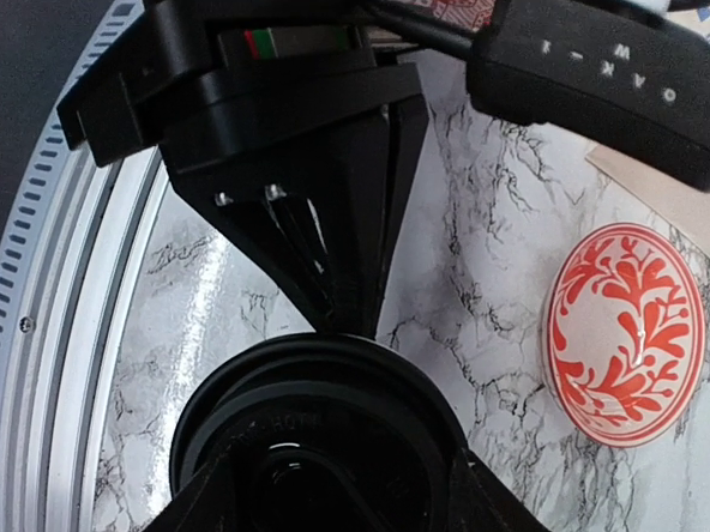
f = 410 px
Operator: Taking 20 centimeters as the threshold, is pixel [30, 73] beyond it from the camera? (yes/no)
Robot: yes
